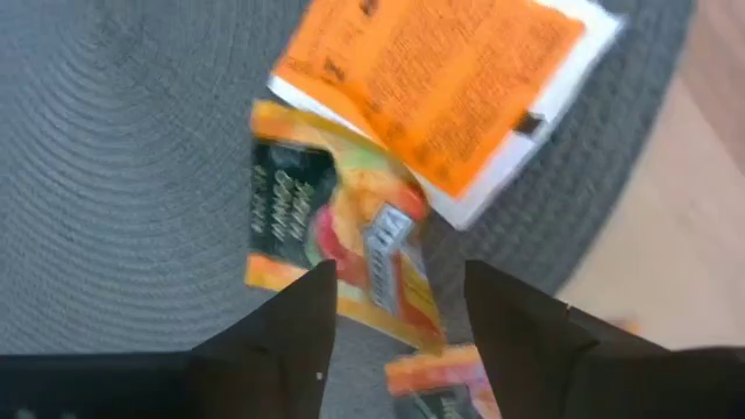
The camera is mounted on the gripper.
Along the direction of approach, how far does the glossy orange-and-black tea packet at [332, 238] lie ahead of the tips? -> Approx. 1.5 cm.
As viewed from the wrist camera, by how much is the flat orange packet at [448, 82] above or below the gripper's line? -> Nudge it 5.3 cm up.
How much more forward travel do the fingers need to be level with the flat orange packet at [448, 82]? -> Approx. 1.8 cm.
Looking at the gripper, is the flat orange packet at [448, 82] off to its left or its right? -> For the flat orange packet at [448, 82], it's right.
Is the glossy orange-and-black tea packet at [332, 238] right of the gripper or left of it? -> It's left for the glossy orange-and-black tea packet at [332, 238].
